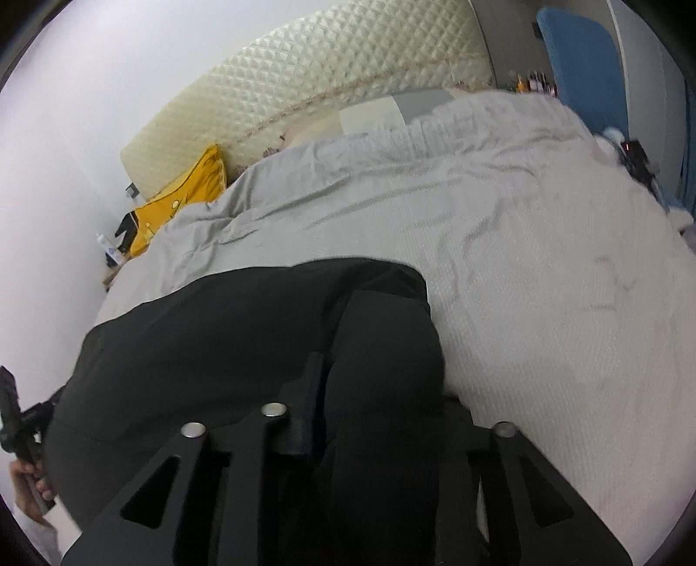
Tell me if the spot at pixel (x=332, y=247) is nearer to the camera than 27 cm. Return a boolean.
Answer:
false
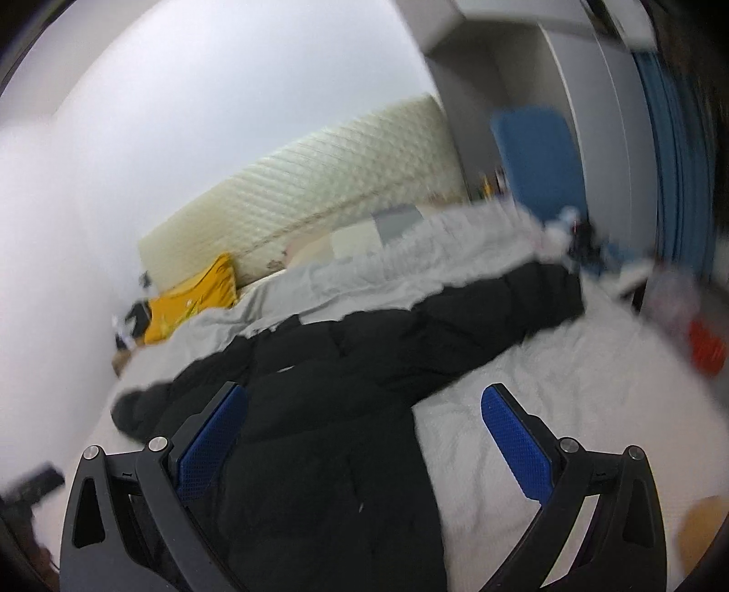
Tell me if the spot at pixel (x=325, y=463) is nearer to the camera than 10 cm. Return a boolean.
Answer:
false
